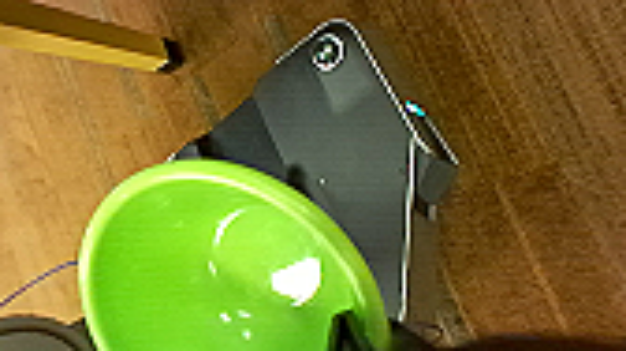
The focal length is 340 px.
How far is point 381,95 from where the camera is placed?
525mm

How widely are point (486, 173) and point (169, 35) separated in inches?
40.42

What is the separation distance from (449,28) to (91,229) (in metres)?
0.770

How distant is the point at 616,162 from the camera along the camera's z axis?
62.6 cm

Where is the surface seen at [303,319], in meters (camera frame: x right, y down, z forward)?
(-0.004, 0.068, 0.159)

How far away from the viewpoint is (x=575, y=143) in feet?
2.131

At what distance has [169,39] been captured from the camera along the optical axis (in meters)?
1.103

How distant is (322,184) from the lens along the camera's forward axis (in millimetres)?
588

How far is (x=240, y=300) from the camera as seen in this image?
168 millimetres

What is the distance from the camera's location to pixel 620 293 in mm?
644

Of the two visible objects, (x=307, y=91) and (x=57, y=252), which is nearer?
(x=307, y=91)

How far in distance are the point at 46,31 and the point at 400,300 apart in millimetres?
958

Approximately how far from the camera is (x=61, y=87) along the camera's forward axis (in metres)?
1.418

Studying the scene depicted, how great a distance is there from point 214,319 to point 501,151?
70.8cm

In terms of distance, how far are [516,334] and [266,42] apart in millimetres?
937

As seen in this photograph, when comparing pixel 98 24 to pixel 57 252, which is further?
pixel 57 252

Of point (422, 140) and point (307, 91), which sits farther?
point (307, 91)

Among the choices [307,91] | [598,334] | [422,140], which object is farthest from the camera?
[598,334]

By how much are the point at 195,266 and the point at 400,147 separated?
40.5cm

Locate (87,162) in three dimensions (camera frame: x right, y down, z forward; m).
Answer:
(-0.942, -0.055, 1.411)

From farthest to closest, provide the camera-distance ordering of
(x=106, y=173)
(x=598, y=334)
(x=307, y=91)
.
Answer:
(x=106, y=173) > (x=598, y=334) > (x=307, y=91)

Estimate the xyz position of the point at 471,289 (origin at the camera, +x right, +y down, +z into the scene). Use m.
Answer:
(0.358, 0.257, 0.758)

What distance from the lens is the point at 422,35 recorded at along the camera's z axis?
74.2 centimetres
